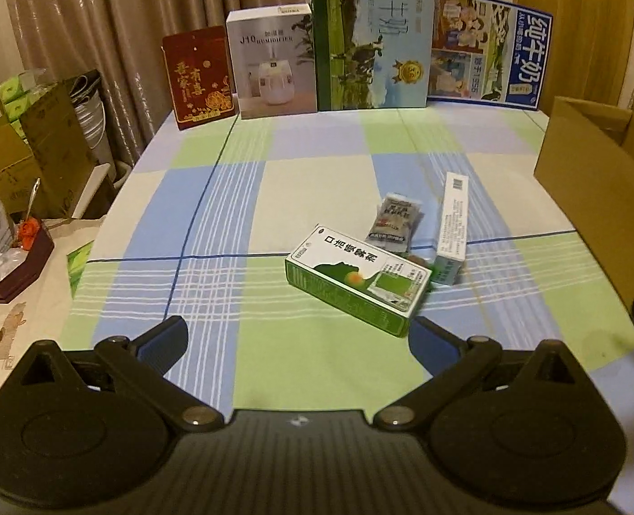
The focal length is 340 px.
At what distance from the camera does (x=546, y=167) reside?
14.93 inches

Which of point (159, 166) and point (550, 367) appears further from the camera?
point (159, 166)

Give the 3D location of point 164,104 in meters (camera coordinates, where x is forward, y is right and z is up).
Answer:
(1.333, -0.705, 0.706)

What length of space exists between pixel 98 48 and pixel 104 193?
0.672 meters

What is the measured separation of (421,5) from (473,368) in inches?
22.00

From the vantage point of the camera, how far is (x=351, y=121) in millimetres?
520

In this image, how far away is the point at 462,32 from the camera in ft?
1.550

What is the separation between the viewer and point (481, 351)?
0.088 metres

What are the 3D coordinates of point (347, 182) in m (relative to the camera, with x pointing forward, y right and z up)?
(0.412, 0.038, 0.093)

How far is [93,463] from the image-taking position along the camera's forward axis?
0.040m

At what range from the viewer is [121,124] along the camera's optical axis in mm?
1310

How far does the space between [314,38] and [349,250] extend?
0.369m

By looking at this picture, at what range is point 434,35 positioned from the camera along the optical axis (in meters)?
0.484

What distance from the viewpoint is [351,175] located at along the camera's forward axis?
0.421m

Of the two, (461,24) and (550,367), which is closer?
(550,367)

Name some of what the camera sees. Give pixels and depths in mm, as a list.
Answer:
- dark snack packet [393, 222]: 327 mm
- long white box [453, 226]: 299 mm

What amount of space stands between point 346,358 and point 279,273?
10.7 centimetres

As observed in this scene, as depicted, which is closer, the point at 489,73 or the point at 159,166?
the point at 159,166
